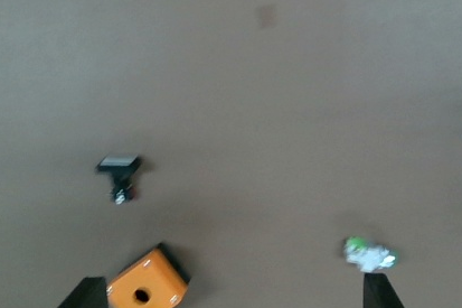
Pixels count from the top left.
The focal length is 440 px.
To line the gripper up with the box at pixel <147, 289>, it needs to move 142 mm left.
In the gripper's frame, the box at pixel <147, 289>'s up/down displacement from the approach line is 188 mm down.
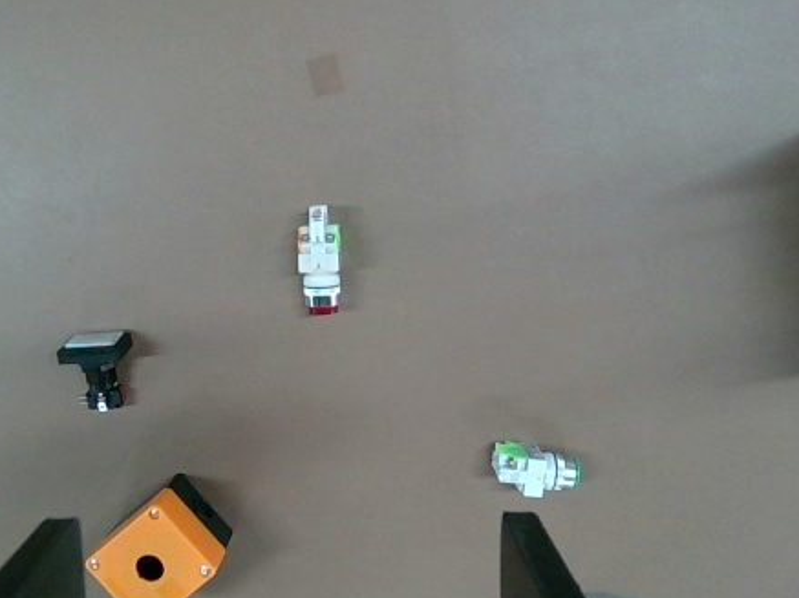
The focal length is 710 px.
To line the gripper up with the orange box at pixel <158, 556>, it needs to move 127 mm left.
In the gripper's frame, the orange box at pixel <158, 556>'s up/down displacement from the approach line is 188 mm down.
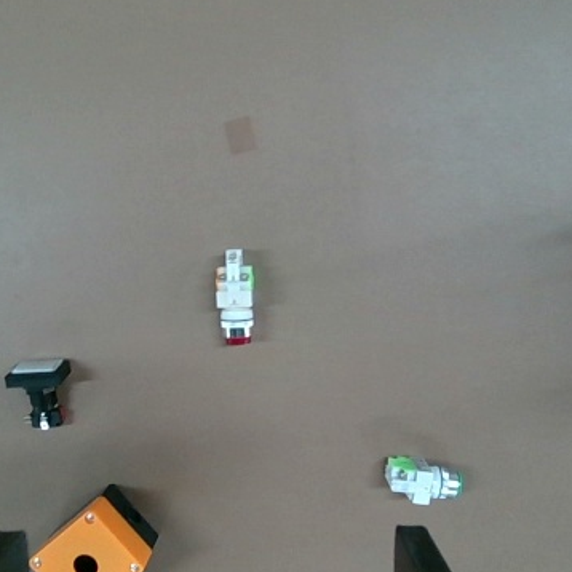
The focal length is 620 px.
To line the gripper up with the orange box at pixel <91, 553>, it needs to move 129 mm left.
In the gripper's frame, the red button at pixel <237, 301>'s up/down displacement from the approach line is 37 mm up.
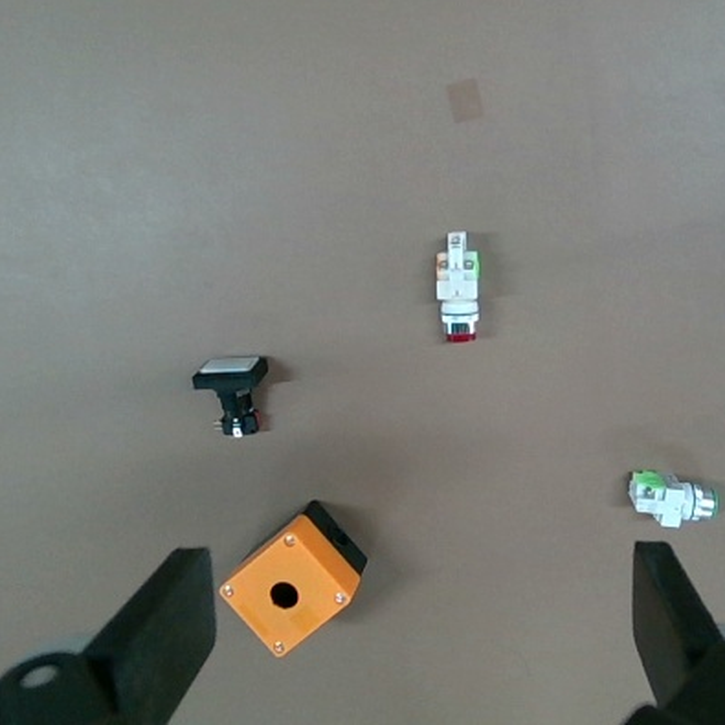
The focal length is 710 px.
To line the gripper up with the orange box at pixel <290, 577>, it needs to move 125 mm left.
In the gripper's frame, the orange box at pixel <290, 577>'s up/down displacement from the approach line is 181 mm down.
